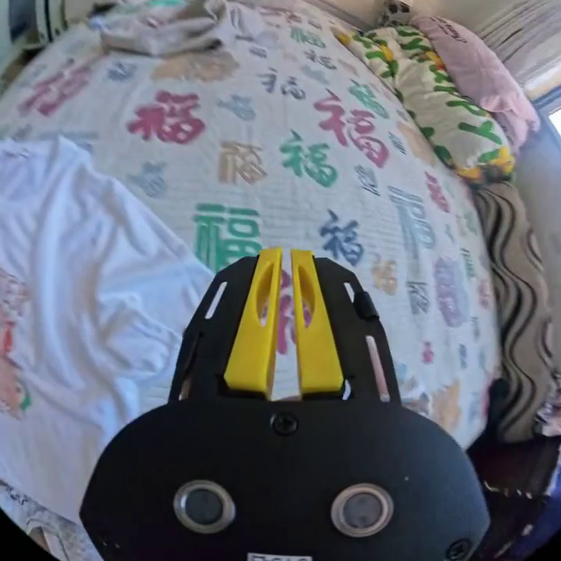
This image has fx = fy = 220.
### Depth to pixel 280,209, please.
Approx. 33.5 cm

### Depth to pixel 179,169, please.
Approx. 28.9 cm

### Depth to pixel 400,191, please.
Approx. 47.6 cm

